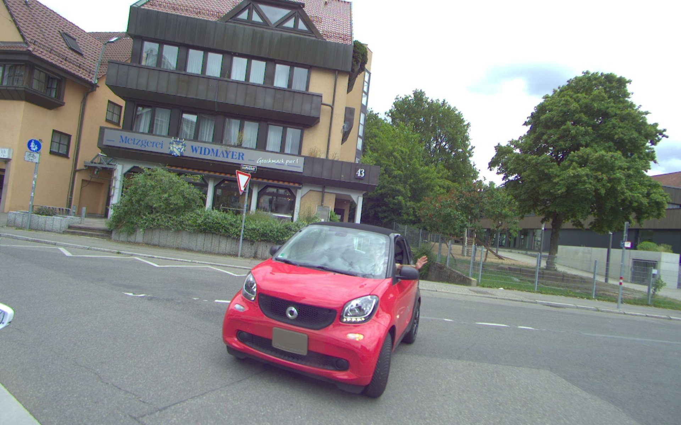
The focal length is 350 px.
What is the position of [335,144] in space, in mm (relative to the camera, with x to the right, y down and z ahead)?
(-324, -3601, 16839)

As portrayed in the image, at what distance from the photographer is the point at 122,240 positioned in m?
12.0

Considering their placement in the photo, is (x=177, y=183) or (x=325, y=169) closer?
(x=177, y=183)

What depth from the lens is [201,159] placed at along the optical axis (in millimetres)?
15493

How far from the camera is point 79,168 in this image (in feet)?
67.0

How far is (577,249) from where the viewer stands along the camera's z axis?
30.8 m

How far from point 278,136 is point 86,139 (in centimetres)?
1263

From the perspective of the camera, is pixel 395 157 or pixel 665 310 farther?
pixel 395 157

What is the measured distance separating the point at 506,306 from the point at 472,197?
24.6 feet

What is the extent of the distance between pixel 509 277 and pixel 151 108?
18176 millimetres

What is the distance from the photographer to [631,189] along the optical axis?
15.3 meters

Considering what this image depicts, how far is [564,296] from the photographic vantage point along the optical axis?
13846mm

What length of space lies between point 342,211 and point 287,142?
6.32m

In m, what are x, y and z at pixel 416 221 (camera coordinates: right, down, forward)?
(5.39, -0.06, 25.35)

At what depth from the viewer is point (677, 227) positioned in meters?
25.2

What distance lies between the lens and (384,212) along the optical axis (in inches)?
1035

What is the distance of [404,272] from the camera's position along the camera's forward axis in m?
4.21

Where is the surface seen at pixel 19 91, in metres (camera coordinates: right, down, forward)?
(-15.77, -6.17, 17.12)

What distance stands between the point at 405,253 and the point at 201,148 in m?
13.2

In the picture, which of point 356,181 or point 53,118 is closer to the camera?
point 356,181

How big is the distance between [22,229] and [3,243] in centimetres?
309

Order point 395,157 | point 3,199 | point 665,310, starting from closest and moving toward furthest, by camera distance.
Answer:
point 665,310 → point 3,199 → point 395,157

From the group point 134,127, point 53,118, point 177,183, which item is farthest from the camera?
point 53,118
